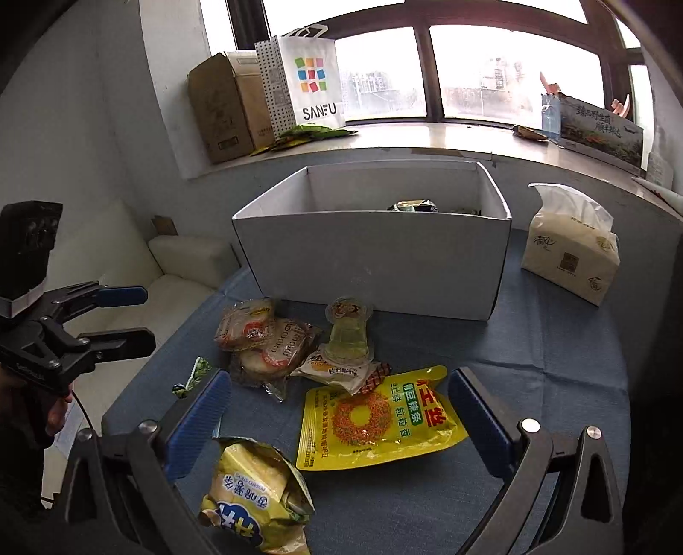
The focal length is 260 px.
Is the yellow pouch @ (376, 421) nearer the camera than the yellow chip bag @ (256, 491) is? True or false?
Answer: false
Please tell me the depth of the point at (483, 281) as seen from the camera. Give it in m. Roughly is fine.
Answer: 0.22 m
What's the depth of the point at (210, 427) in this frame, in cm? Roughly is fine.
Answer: 8 cm
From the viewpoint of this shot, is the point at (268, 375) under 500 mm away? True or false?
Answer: true
